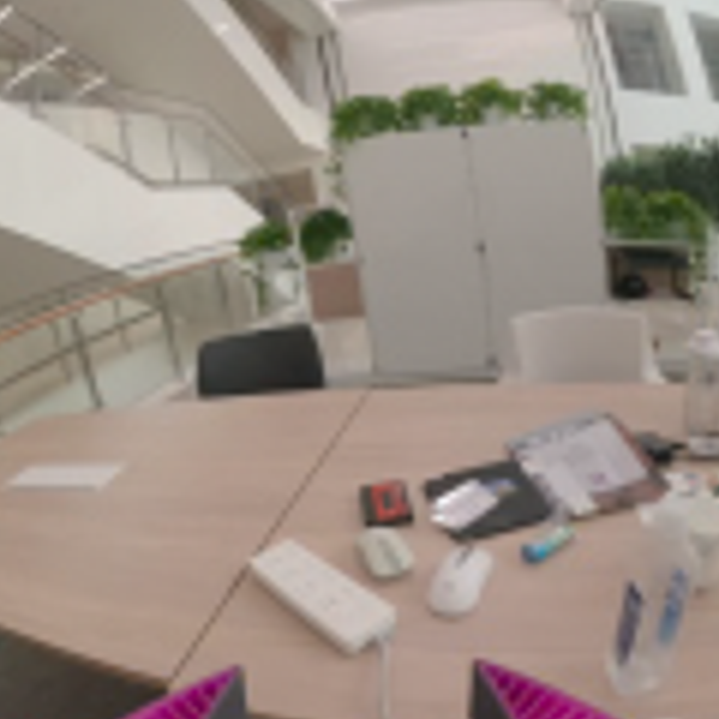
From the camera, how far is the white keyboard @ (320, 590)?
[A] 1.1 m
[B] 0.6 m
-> B
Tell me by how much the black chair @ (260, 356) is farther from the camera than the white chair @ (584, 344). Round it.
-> 0.6 m.
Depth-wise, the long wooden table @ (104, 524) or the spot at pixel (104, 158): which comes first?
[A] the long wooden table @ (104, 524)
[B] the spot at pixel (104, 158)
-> A
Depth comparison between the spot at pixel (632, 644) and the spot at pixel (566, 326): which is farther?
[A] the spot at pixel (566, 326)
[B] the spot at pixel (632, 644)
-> A
